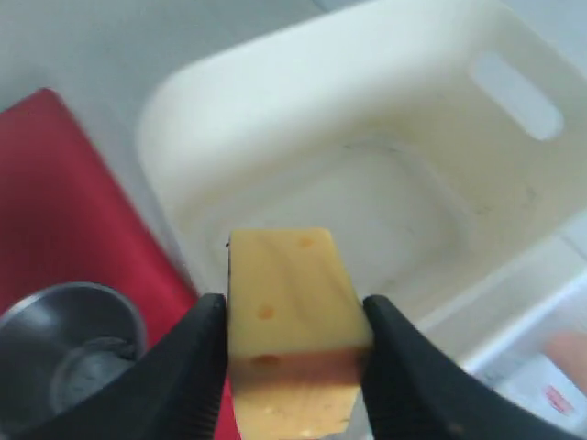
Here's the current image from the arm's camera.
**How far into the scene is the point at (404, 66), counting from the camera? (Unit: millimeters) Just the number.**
360

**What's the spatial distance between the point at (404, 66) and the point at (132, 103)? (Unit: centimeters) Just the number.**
23.1

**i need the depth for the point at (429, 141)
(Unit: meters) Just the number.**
0.388

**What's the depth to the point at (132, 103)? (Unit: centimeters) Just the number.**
39.4

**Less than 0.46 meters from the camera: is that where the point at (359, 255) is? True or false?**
True

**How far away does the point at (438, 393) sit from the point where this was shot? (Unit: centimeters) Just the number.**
7.3

